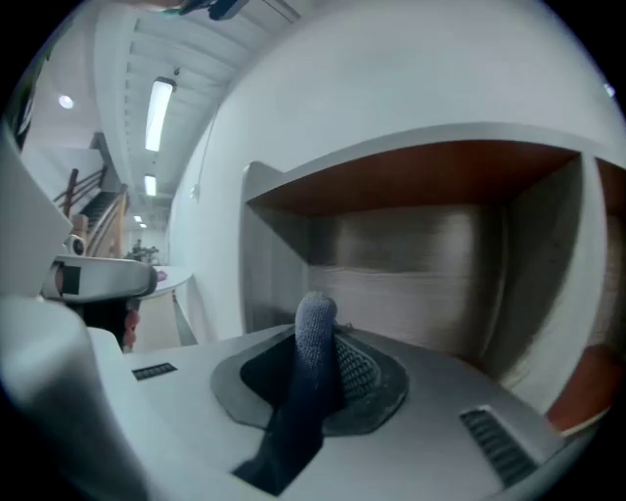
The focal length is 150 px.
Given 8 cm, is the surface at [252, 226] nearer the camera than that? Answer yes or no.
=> no
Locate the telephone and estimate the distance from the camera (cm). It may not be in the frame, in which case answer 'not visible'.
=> not visible
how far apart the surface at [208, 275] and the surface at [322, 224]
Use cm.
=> The distance is about 68.7 cm.
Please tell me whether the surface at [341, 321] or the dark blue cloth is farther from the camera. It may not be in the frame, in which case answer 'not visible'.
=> I'd go with the surface at [341, 321].
